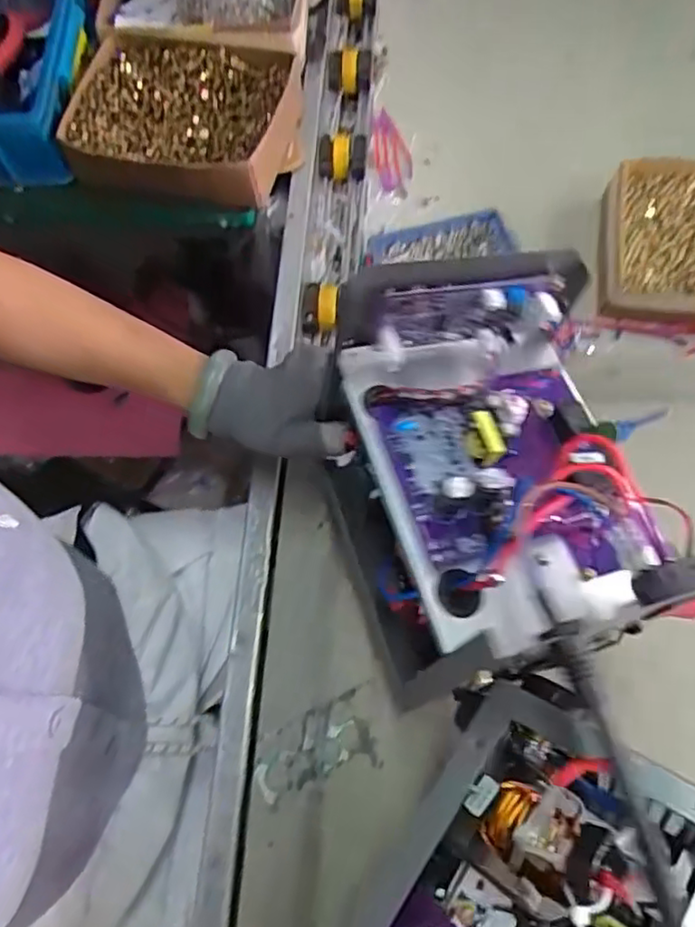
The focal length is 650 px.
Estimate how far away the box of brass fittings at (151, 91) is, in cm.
70.4
